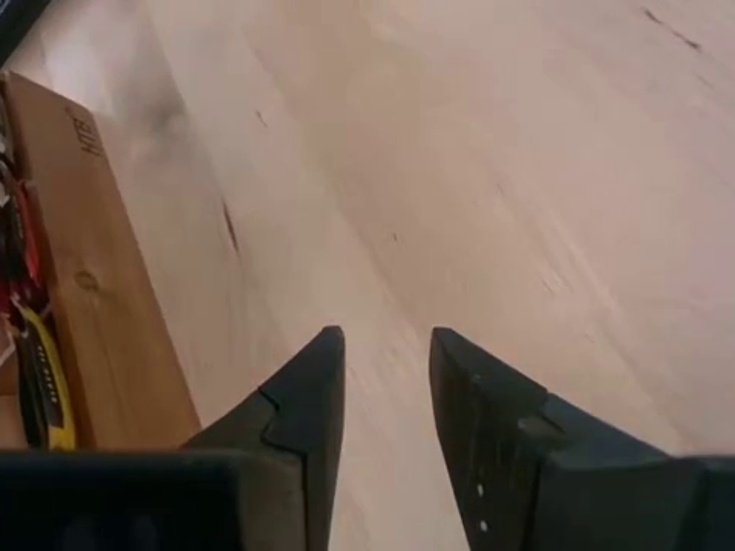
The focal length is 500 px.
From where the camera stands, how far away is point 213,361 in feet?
0.69

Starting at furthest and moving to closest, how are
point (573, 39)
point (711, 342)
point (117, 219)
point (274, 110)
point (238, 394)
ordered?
1. point (117, 219)
2. point (274, 110)
3. point (238, 394)
4. point (573, 39)
5. point (711, 342)

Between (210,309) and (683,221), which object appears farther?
(210,309)

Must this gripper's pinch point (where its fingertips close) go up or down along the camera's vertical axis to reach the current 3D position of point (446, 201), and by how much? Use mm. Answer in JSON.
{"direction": "up", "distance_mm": 44}

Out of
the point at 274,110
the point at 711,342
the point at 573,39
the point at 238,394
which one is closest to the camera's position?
the point at 711,342

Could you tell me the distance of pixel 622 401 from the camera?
135 mm

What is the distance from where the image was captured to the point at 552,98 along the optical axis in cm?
16.1

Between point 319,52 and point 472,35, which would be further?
point 319,52

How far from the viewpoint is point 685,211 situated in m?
0.14

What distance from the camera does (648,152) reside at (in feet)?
0.47

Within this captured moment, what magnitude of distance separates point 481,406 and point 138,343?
0.17 m

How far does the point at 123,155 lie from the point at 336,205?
0.510 feet

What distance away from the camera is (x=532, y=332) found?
0.490 feet

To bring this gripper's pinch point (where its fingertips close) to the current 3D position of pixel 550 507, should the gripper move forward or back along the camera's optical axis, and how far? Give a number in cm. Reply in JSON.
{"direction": "back", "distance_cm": 5.2}

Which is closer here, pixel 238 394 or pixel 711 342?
pixel 711 342

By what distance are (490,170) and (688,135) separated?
0.179ft

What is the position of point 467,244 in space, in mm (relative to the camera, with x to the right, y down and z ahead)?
(33, -10, 165)

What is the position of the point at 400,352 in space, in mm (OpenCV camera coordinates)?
(11, 26, 169)

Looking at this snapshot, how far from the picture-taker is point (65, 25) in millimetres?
346

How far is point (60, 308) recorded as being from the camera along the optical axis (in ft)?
0.61

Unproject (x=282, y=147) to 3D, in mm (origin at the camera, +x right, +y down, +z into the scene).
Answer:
(-37, -56, 215)

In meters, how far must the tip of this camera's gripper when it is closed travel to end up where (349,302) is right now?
0.07

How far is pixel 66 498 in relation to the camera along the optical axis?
0.03 m

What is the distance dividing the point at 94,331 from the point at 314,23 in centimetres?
16.1

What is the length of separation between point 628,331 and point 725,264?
0.03 m

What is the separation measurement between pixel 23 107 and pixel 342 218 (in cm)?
18.9

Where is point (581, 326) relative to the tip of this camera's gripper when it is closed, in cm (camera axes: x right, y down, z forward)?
(5.5, -0.4, 3.4)
